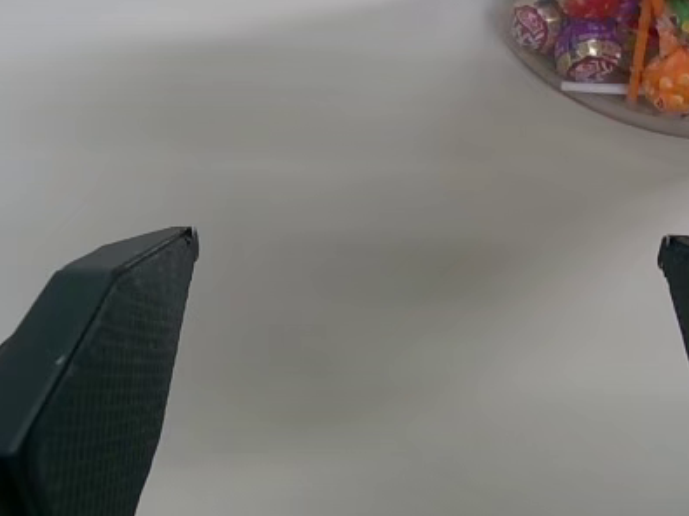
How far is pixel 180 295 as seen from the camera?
98 mm

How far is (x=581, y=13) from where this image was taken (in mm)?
228

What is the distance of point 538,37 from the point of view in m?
0.244

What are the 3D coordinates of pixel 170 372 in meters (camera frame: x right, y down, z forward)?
(-0.023, 0.015, 0.093)

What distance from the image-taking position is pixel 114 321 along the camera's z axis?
74mm

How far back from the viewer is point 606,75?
9.13 inches

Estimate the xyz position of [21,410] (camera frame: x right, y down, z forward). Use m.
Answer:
(-0.028, 0.013, 0.061)

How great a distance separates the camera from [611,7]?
22.1cm

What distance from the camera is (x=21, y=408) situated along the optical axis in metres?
0.061

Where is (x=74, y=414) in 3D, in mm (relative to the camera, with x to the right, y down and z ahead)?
(-25, 14, 66)

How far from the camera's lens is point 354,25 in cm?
25.2

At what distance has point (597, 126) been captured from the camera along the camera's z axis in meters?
0.231
